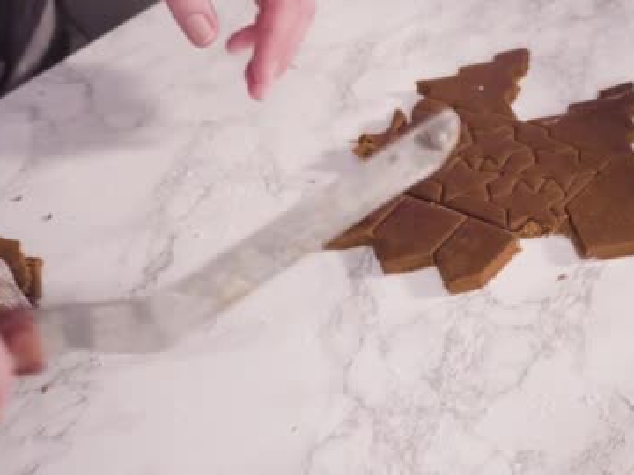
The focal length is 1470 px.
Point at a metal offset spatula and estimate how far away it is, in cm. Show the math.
Pixel: (252, 254)
Opposite edges: (48, 352), (457, 138)
Span in pixels = √((457 − 48)² + (352 − 138)²) = 462 px
Actual span ≈ 20.0 cm
Depth = focal length × actual span / span in pixels = 1470 × 20.0 / 462 = 63.6 cm
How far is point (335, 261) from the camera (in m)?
0.716
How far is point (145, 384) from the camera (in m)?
0.674
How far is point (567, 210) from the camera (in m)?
0.717
